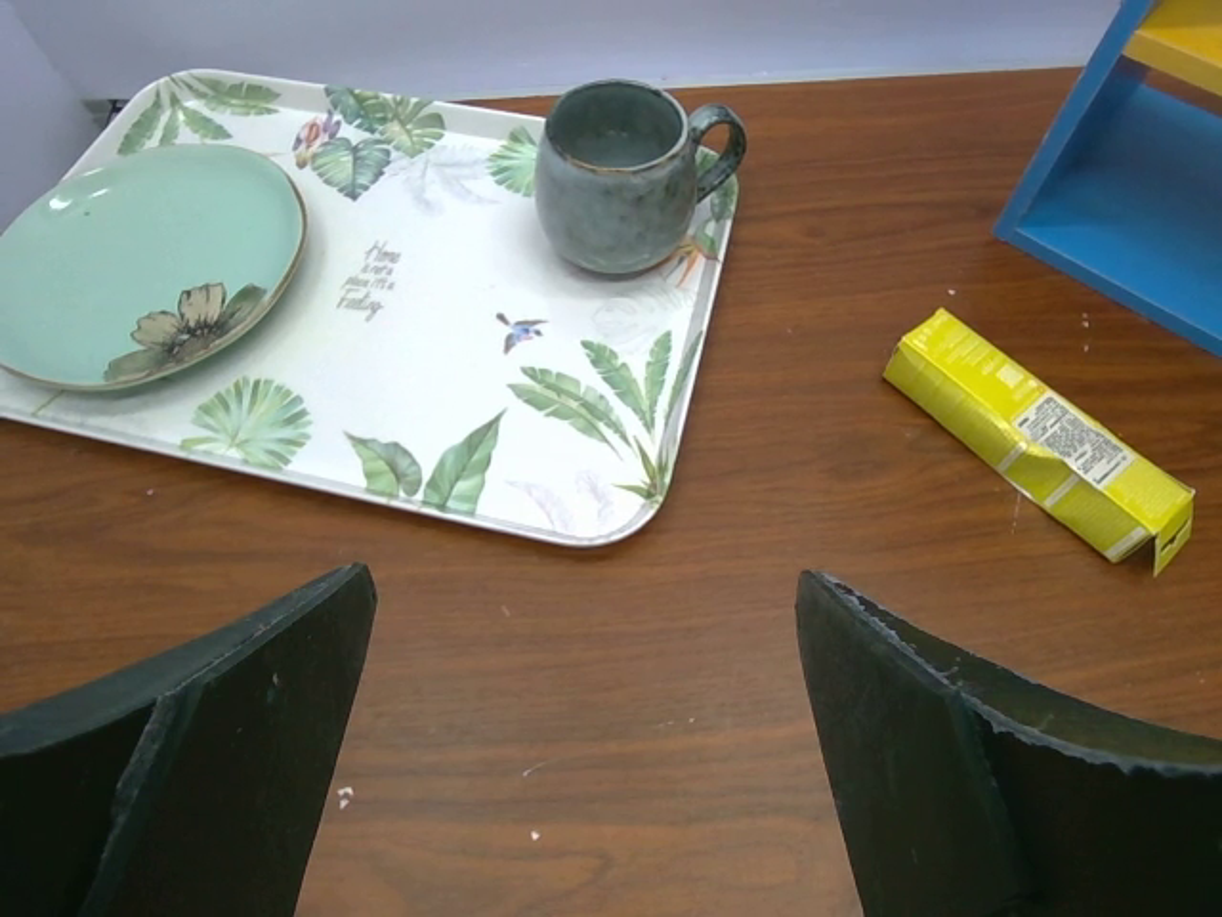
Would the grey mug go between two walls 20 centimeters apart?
Yes.

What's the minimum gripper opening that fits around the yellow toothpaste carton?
5.1 centimeters, roughly.

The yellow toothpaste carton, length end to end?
Around 17.3 centimeters long.

